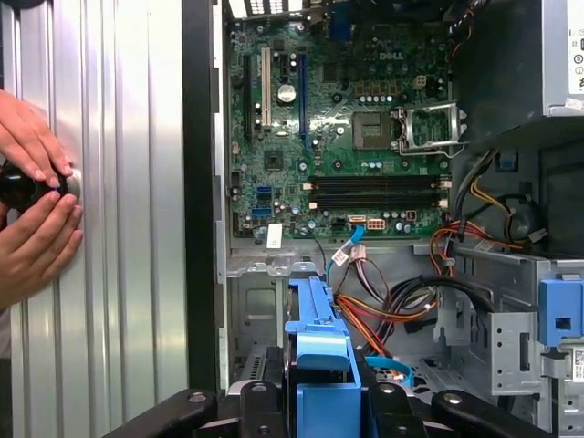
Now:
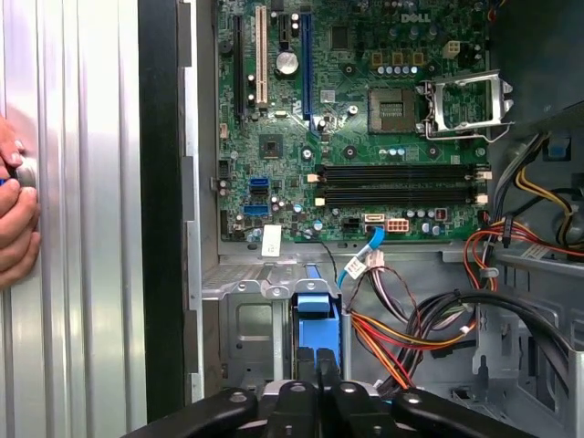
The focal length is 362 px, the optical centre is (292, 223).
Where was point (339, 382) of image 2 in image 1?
on the gripper
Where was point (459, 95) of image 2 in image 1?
[426, 118]
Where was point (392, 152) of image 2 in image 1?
[372, 165]
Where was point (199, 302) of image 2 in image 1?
[224, 278]
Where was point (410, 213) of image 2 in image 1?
[386, 215]
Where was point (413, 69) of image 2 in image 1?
[389, 98]
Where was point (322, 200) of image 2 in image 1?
[315, 204]
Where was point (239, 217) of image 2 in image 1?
[248, 218]
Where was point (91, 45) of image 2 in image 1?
[126, 76]
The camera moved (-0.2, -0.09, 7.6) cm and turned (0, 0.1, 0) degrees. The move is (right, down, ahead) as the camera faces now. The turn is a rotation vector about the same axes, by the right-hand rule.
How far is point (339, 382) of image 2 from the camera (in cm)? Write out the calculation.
Same point in image 1: it moves with the camera, so can't triangulate
Depth by eye ≈ 11.9 cm
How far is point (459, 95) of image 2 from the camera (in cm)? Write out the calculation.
Same point in image 1: (426, 118)
Lens distortion: small
Corrected for the turn = (426, 118) rotated by (0, -0.1, 0) degrees = (425, 118)
Parallax in x = 425 − 459 = -34 px
Pixels from centre = 425 − 292 = 133 px
Depth = (focal length × move right − pixels from centre × move ahead) / parallax = (362 × (-0.2) − 133 × 7.6) / (-34) = (-72.4 − 1010.8) / (-34) = -1083.2 / (-34) = 31.9 cm
